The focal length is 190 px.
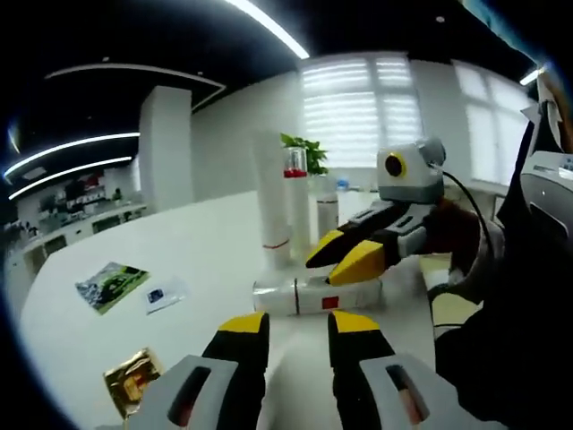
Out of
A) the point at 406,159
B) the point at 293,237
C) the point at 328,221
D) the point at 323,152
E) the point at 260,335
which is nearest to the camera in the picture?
the point at 260,335

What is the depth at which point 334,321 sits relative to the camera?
0.095 meters

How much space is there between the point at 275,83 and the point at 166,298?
3238 millimetres

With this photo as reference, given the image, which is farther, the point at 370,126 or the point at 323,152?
the point at 370,126

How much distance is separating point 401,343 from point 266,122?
122.36 inches

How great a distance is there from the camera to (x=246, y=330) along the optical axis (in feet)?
0.273

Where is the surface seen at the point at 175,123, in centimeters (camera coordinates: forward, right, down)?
(215.3, -182.6, -158.0)

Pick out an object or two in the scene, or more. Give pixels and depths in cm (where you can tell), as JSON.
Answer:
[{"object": "gold sachet", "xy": [130, 380]}, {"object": "green packet", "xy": [109, 285]}, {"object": "white table", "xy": [188, 242], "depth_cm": 38.6}, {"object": "red-capped bottle", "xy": [296, 202], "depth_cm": 29.6}, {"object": "tall white tube", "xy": [272, 202], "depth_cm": 23.9}]

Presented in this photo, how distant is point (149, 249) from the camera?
34.3cm

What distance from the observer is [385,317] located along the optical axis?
15.2cm

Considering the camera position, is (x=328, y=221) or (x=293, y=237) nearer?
(x=328, y=221)

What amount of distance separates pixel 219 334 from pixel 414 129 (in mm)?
2647

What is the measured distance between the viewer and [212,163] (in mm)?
3280

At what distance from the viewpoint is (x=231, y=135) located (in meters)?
2.950

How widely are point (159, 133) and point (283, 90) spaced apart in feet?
6.458

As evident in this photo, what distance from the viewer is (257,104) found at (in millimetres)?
2609

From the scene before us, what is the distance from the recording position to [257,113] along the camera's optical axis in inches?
104.27

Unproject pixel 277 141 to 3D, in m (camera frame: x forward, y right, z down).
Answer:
(0.237, -0.024, -0.114)
